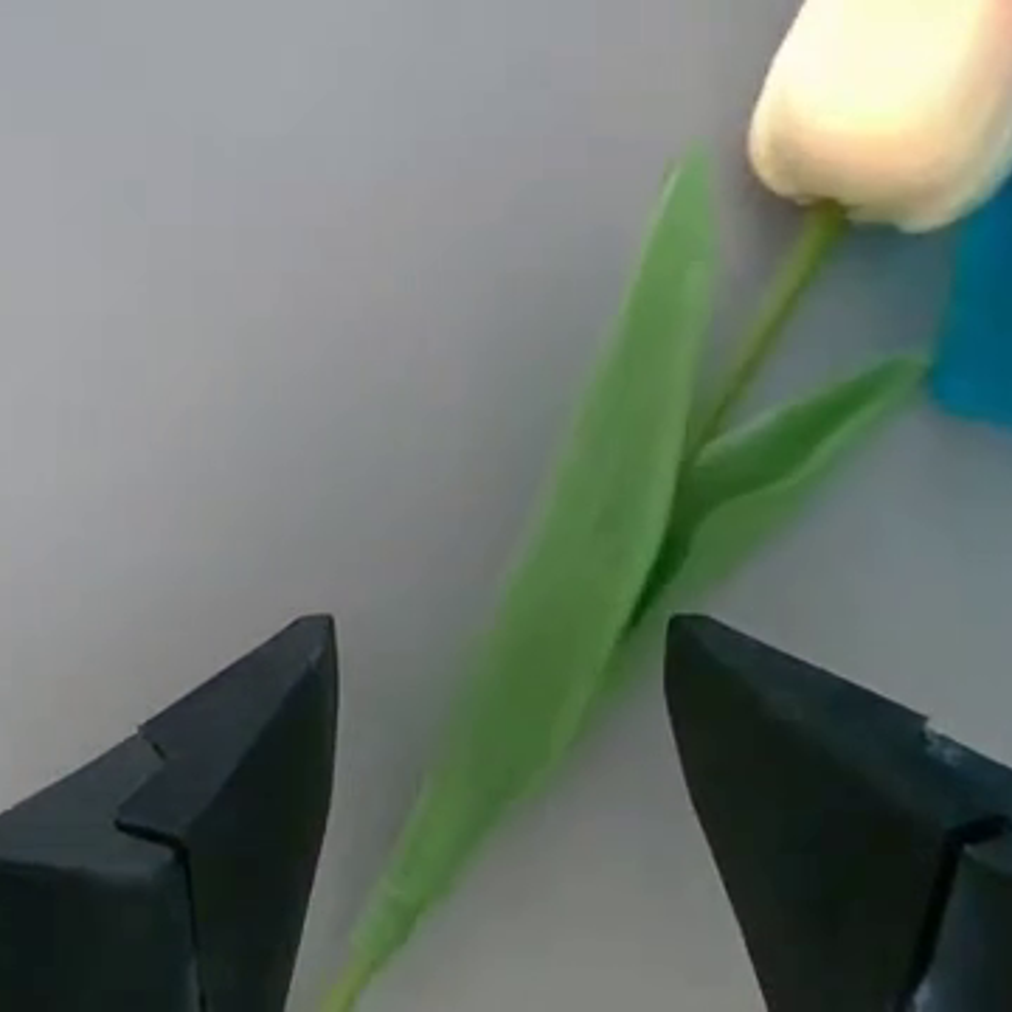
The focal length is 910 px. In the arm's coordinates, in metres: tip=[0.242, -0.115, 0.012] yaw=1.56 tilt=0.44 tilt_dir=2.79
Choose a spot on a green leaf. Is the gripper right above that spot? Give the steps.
Green leaf: at (524, 701)
Going straight down, the gripper lands at: (497, 669)
Error right in the image ≈ 0.003 m
Error up in the image ≈ -0.004 m
Image right, in the arm's axes = (cos(yaw), sin(yaw)) = (cos(1.56), sin(1.56)) = (0.011, 1.000)
Image up, in the arm's axes = (-sin(yaw), cos(yaw)) = (-1.000, 0.011)
Move = error right × image right + error up × image up = 0.003 × (0.011, 1.000) + (-0.004) × (-1.000, 0.011) = (0.004, 0.003) m
New position = tip + move = (0.242, -0.115) + (0.004, 0.003) = (0.246, -0.112) m
Length of the move = √(0.004² + 0.003²) = 0.005 m
Lined up (within 0.02 m)? 0.005 < 0.02, so yes
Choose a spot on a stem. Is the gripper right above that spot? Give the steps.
Stem: at (825, 220)
Going straight down, the gripper lands at: (497, 669)
Error right in the image ≈ 0.042 m
Error up in the image ≈ 0.057 m
Image right, in the arm's axes = (cos(yaw), sin(yaw)) = (cos(1.56), sin(1.56)) = (0.011, 1.000)
Image up, in the arm's axes = (-sin(yaw), cos(yaw)) = (-1.000, 0.011)
Move = error right × image right + error up × image up = 0.042 × (0.011, 1.000) + 0.057 × (-1.000, 0.011) = (-0.057, 0.043) m
New position = tip + move = (0.242, -0.115) + (-0.057, 0.043) = (0.185, -0.072) m
Length of the move = √((-0.057)² + 0.043²) = 0.071 m
Lined up (within 0.02 m)? 0.071 ≥ 0.02, so no
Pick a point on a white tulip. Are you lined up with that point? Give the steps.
White tulip: at (900, 99)
Going straight down, the gripper lands at: (497, 669)
Error right in the image ≈ 0.038 m
Error up in the image ≈ 0.062 m
Image right, in the arm's axes = (cos(yaw), sin(yaw)) = (cos(1.56), sin(1.56)) = (0.011, 1.000)
Image up, in the arm's axes = (-sin(yaw), cos(yaw)) = (-1.000, 0.011)
Move = error right × image right + error up × image up = 0.038 × (0.011, 1.000) + 0.062 × (-1.000, 0.011) = (-0.062, 0.039) m
New position = tip + move = (0.242, -0.115) + (-0.062, 0.039) = (0.180, -0.076) m
Length of the move = √((-0.062)² + 0.039²) = 0.073 m
Lined up (within 0.02 m)? 0.073 ≥ 0.02, so no
